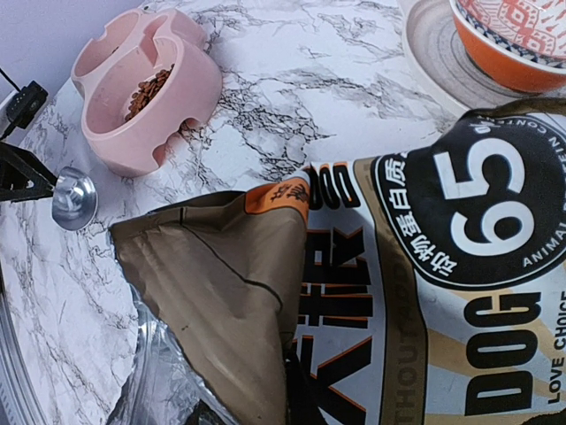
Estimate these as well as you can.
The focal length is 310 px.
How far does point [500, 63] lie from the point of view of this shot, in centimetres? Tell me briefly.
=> Approximately 14.2 cm.
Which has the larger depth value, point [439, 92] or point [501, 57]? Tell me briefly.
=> point [439, 92]
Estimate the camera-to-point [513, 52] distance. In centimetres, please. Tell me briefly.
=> It's 12.7 cm away.
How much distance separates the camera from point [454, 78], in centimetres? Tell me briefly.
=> 19.6 cm or so.
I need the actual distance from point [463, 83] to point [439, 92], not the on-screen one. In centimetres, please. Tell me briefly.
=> I get 3.7 cm.
